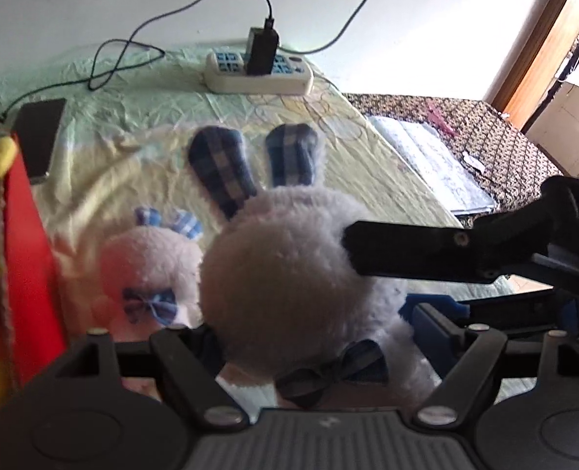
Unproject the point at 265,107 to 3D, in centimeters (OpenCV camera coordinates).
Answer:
(-3.8, -18.5, 51.0)

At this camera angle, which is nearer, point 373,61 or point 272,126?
point 272,126

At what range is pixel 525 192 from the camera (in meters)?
0.802

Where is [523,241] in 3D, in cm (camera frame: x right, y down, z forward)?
(6.7, 0.3, 9.0)

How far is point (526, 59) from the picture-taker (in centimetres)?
101.8

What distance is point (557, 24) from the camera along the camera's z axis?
34.65 inches

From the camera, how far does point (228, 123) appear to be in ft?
1.526

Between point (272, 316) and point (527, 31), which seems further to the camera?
point (527, 31)

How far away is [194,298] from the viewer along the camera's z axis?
0.254 meters

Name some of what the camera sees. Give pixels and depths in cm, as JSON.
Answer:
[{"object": "white power strip", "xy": [264, 81], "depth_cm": 51.5}, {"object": "phone", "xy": [40, 136], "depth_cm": 36.2}, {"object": "white plush rabbit", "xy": [282, 277], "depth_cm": 10.8}, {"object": "red box", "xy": [33, 248], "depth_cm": 20.5}, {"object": "yellow-green sheet", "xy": [360, 160], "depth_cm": 47.6}]

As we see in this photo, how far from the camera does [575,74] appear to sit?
4.270 feet

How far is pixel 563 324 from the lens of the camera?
12.3 centimetres

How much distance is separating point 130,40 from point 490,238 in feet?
2.145

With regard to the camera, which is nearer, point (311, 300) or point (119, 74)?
point (311, 300)

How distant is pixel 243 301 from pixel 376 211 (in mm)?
328

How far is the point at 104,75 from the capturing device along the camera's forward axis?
48.7cm

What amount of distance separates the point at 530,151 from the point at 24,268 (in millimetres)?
1293

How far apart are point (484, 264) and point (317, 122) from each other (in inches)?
17.73
